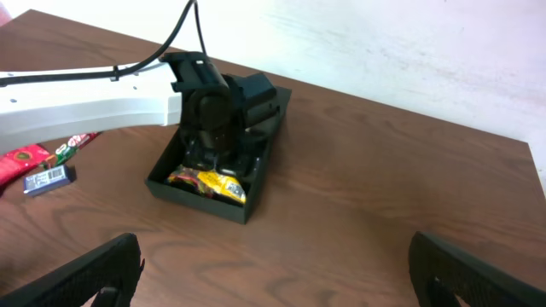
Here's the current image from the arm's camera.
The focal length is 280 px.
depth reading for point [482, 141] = 29.6 inches
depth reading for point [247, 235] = 21.7 inches
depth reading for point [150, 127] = 26.8 inches
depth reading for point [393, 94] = 30.7 inches
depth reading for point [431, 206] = 24.5 inches
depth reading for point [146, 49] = 33.5 inches
